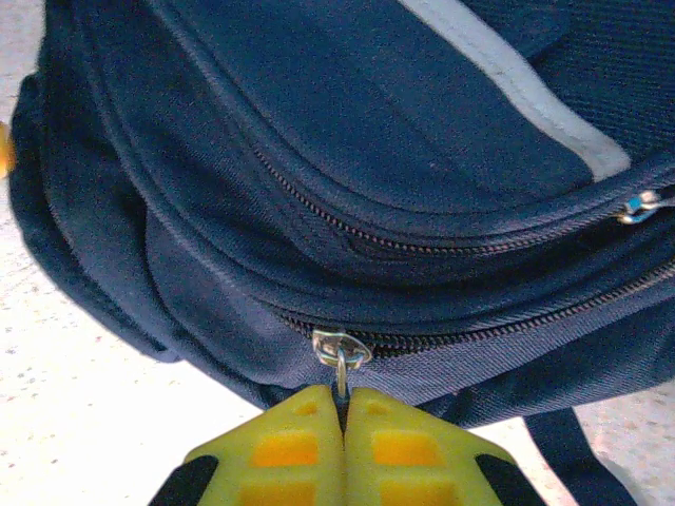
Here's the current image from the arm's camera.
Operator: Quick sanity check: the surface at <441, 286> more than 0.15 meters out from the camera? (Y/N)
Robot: N
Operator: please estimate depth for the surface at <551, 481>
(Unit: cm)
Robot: 18.9 centimeters
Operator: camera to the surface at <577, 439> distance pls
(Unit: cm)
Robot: 19.3 centimeters
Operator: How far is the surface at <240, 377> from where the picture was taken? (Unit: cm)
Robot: 15.0 centimeters
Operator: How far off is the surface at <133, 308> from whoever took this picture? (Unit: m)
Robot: 0.155 meters
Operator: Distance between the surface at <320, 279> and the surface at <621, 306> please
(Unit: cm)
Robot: 7.4 centimeters
